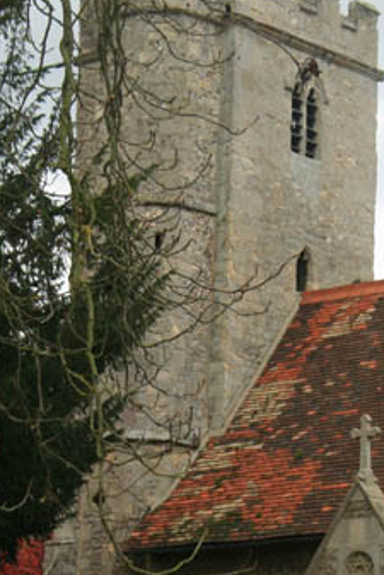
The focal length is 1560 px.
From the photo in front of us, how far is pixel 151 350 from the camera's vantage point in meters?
24.6

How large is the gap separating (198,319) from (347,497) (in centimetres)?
1004

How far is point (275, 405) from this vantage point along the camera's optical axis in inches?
980

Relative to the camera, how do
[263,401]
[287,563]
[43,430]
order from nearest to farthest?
1. [43,430]
2. [287,563]
3. [263,401]

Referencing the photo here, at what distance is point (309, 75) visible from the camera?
28.7m

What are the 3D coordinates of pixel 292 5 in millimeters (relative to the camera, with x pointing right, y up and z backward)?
(1846, 5162, -28509)

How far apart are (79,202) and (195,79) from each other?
1983 centimetres

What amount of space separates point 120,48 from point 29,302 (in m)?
1.34

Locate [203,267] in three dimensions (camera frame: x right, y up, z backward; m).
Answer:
(0.20, 0.35, -26.34)

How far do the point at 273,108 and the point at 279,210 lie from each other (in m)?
1.88

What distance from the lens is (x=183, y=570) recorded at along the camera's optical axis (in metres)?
22.7

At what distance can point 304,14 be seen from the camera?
94.3 feet

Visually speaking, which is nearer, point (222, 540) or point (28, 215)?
point (28, 215)

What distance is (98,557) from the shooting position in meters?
24.0

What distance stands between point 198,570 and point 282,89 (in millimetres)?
9556

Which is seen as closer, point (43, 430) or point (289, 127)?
point (43, 430)

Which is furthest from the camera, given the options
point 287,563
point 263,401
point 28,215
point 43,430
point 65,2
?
point 263,401

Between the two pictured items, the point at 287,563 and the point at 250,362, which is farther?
the point at 250,362

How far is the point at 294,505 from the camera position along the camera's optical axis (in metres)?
21.5

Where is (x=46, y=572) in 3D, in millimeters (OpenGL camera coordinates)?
(-2349, -4621, -25320)

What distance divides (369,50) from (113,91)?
23234 millimetres

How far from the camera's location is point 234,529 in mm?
21716

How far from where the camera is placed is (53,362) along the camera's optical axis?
55.2 feet
